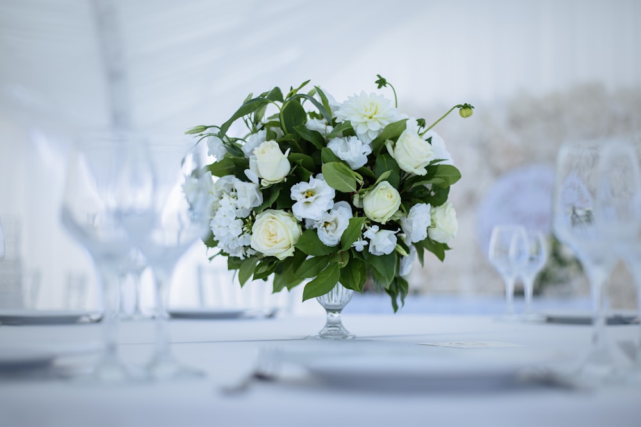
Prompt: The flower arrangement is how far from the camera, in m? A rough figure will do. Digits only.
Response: 1.23

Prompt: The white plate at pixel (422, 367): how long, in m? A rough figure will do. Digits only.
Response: 0.24

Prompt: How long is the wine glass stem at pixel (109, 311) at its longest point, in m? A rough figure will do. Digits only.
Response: 0.09

